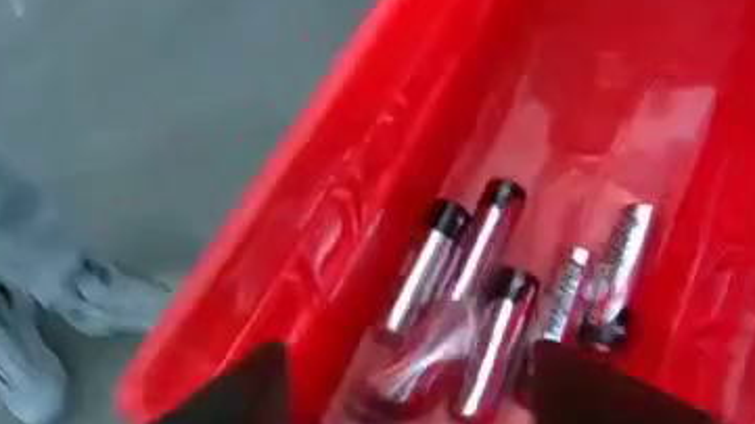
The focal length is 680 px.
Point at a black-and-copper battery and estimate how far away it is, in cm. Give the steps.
Location: (433, 262)
Edge pixels: (403, 331), (457, 204)
Apparent size = √((457 - 403)² + (331 - 204)²) = 138 px
Real size ≈ 4.5 cm
Depth = focal length · real size / apparent size = 680 · 4.5 / 138 = 22.2 cm
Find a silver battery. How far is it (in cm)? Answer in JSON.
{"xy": [559, 299], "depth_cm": 20.9}
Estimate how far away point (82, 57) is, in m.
1.110
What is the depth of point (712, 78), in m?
0.239
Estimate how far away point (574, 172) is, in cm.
23.1
